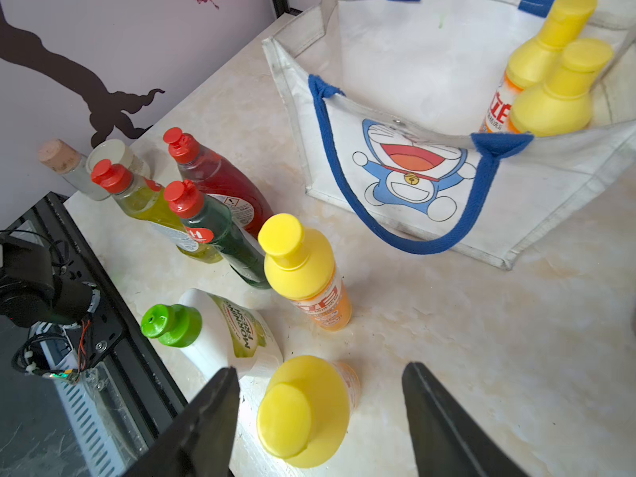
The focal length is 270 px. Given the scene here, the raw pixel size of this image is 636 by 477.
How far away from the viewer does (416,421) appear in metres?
0.089

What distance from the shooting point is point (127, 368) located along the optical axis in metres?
0.408

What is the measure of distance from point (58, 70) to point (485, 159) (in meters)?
0.741

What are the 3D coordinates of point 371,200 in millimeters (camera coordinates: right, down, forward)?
(82, -55, 408)

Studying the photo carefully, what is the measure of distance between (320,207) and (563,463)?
0.403 metres

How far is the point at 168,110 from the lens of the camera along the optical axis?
68.9cm

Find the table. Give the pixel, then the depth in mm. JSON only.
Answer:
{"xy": [485, 351], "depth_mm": 327}

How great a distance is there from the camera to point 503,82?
0.259m

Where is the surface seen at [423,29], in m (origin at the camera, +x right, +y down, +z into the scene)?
(0.132, -0.243, 0.322)

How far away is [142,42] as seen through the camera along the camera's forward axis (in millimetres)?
576

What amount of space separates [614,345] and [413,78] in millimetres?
391

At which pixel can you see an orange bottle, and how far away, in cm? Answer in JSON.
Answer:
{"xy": [321, 386], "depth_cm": 15.5}

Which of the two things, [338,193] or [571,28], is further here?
[338,193]

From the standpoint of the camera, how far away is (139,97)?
0.627 m

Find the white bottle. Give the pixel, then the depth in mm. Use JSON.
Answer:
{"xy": [234, 330], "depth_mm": 272}

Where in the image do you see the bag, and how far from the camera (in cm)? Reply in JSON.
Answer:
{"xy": [519, 214], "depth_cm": 28.2}

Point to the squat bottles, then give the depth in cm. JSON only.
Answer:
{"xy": [213, 232], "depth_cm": 27.6}

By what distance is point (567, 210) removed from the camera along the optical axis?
0.244 metres

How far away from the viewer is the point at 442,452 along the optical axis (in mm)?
71

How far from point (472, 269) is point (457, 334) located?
3.41 inches

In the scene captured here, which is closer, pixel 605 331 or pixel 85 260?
pixel 605 331

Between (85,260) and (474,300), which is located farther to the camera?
(85,260)
